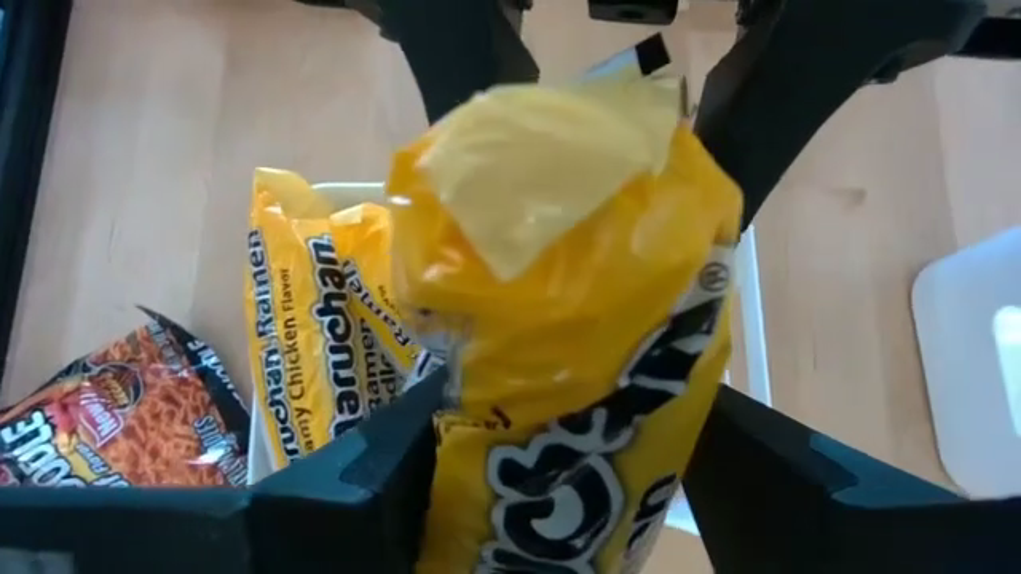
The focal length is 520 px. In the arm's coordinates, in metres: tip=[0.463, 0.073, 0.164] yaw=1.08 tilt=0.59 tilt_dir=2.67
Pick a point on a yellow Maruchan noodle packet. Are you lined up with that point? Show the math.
Yellow Maruchan noodle packet: at (565, 200)
Where the gripper would land: (562, 382)
Gap right in the picture ≈ -0.003 m
Gap up in the picture ≈ 0.016 m
Picture right, in the arm's axes = (cos(yaw), sin(yaw)) = (cos(1.08), sin(1.08)) = (0.471, 0.882)
Picture up, in the arm's axes = (-sin(yaw), cos(yaw)) = (-0.882, 0.471)
Move = gap right × picture right + gap up × picture up = -0.003 × (0.471, 0.882) + 0.016 × (-0.882, 0.471) = (-0.016, 0.005) m
Target = tip + move = (0.463, 0.073) + (-0.016, 0.005) = (0.447, 0.078) m
Length of the move = √((-0.016)² + 0.005²) = 0.017 m
Lined up (within 0.02 m)? 0.017 < 0.02, so yes
